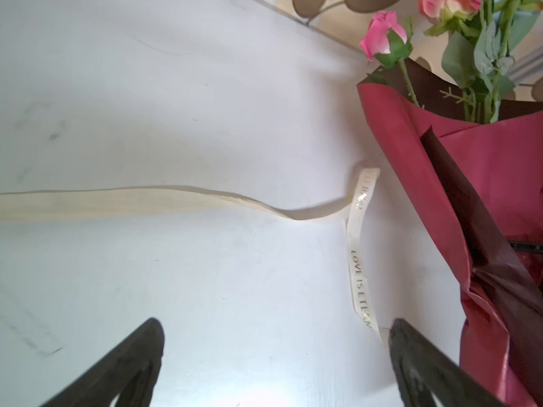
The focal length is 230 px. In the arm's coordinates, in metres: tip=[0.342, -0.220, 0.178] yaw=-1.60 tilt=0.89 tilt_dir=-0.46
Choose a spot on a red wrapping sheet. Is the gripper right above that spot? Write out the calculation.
Red wrapping sheet: at (530, 160)
Going straight down, the gripper lands at: (200, 305)
Gap right in the image: about 0.300 m
Gap up in the image: about 0.137 m
Image right, in the arm's axes = (cos(yaw), sin(yaw)) = (cos(-1.60), sin(-1.60)) = (-0.029, -1.000)
Image up, in the arm's axes = (-sin(yaw), cos(yaw)) = (1.000, -0.029)
Move = gap right * image right + gap up * image up = 0.300 * (-0.029, -1.000) + 0.137 * (1.000, -0.029) = (0.128, -0.304) m
Target = tip + move = (0.342, -0.220) + (0.128, -0.304) = (0.470, -0.524) m
Distance to move = sqrt(0.128^2 + (-0.304)^2) = 0.330 m
Lined up (within 0.02 m)? 0.330 >= 0.02, so no
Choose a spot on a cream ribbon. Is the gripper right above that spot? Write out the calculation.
Cream ribbon: at (45, 205)
Going straight down, the gripper lands at: (200, 305)
Gap right in the image: about -0.137 m
Gap up in the image: about 0.081 m
Image right, in the arm's axes = (cos(yaw), sin(yaw)) = (cos(-1.60), sin(-1.60)) = (-0.029, -1.000)
Image up, in the arm's axes = (-sin(yaw), cos(yaw)) = (1.000, -0.029)
Move = gap right * image right + gap up * image up = -0.137 * (-0.029, -1.000) + 0.081 * (1.000, -0.029) = (0.085, 0.135) m
Target = tip + move = (0.342, -0.220) + (0.085, 0.135) = (0.427, -0.085) m
Distance to move = sqrt(0.085^2 + 0.135^2) = 0.160 m
Lined up (within 0.02 m)? 0.160 >= 0.02, so no
